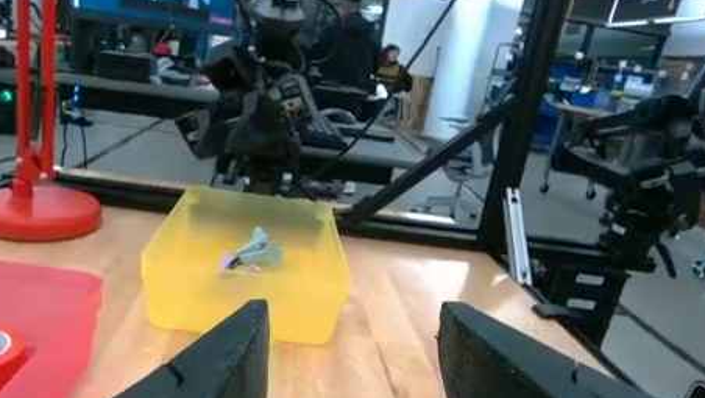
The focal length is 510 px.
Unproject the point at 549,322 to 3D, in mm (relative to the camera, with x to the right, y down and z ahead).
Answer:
(227, 144, 601)

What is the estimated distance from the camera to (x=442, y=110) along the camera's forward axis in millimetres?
5325

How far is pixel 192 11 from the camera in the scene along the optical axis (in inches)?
52.24

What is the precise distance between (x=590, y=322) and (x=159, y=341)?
72.3cm

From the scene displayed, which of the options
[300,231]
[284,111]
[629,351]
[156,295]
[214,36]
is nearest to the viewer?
[156,295]

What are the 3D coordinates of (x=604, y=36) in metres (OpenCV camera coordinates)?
(2.417, -1.562, 5.212)

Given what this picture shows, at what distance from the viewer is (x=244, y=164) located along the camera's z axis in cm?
74.8

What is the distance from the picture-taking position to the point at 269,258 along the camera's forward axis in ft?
1.956

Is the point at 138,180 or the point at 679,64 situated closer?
the point at 138,180

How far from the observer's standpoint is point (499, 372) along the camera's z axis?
7.9 cm

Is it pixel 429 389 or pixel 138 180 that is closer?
pixel 429 389

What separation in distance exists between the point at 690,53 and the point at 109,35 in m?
5.204

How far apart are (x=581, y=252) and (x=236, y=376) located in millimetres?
863

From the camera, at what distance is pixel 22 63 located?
560 mm

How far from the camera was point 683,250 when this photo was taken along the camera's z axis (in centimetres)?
410.0

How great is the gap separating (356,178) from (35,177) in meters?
0.656

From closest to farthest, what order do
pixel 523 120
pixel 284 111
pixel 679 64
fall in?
1. pixel 284 111
2. pixel 523 120
3. pixel 679 64

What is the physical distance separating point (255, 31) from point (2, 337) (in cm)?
42.9

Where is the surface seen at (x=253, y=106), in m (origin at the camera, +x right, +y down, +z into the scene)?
(-0.112, -0.103, 0.565)

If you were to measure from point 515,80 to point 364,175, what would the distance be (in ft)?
1.395

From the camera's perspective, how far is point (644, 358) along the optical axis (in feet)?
8.733

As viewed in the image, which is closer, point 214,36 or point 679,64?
point 214,36

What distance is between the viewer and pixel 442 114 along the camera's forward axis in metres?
5.345
